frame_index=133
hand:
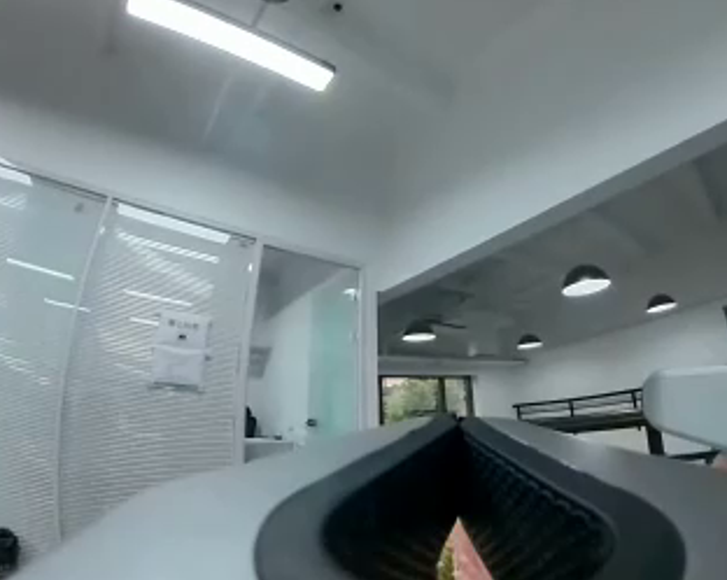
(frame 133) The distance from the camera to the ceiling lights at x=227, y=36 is 1.59 m.
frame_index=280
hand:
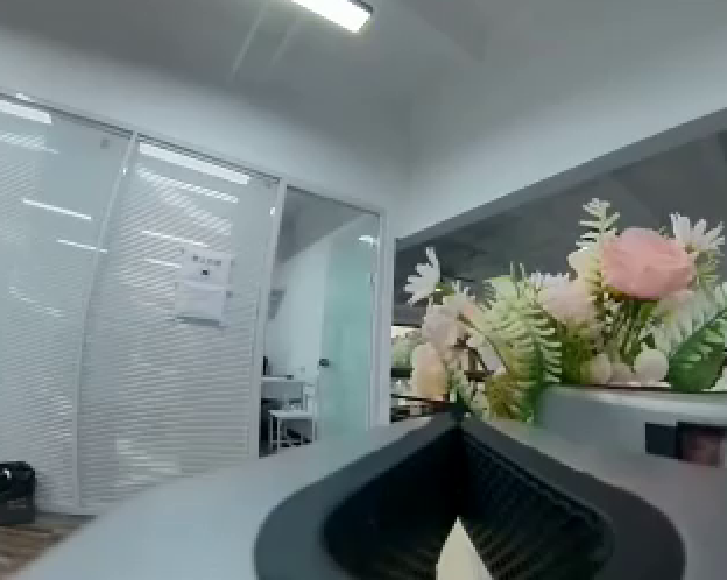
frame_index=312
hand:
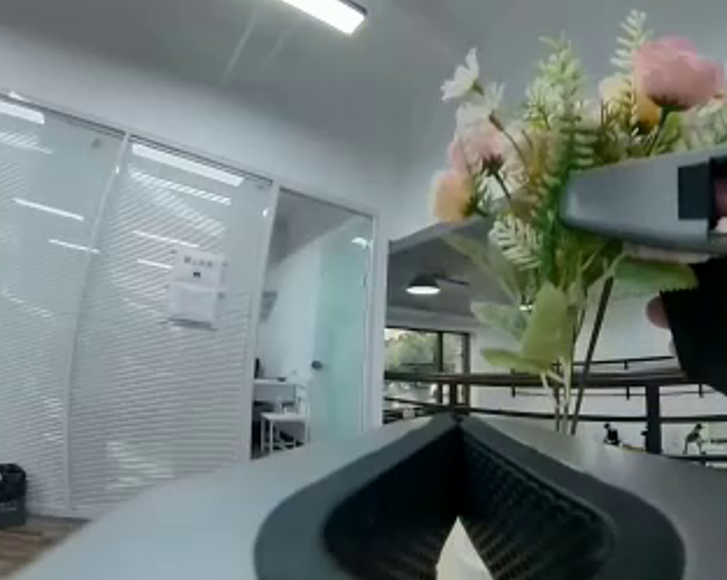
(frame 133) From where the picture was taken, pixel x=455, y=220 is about 2.51 m away.
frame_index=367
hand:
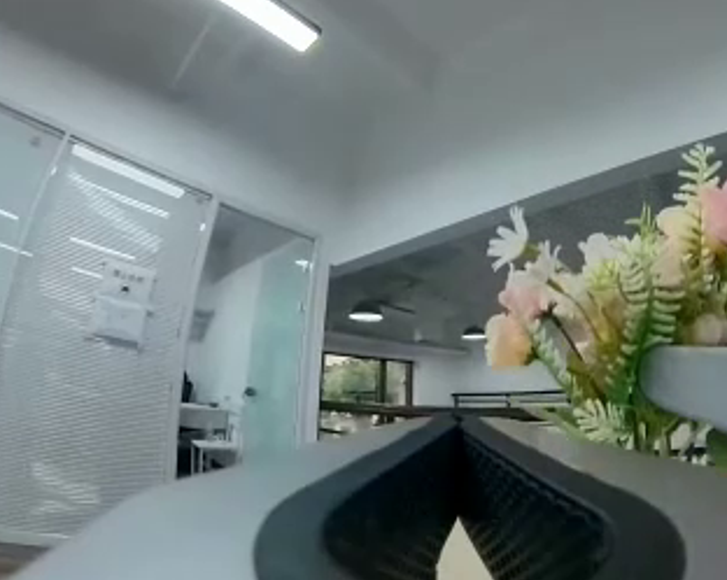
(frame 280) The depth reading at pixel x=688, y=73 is 1.09 m.
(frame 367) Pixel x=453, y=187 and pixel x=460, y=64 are 1.21 m apart.
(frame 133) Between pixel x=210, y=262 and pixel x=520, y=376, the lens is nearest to pixel x=210, y=262.
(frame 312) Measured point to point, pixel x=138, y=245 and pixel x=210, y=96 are 1.26 m apart.
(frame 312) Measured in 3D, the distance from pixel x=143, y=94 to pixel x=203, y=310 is 1.62 m.
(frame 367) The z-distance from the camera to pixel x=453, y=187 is 2.31 m.
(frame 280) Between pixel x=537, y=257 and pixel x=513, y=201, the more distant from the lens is pixel x=537, y=257.
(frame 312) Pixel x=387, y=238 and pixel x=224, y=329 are 1.56 m apart.
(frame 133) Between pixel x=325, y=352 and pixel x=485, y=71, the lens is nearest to pixel x=485, y=71.
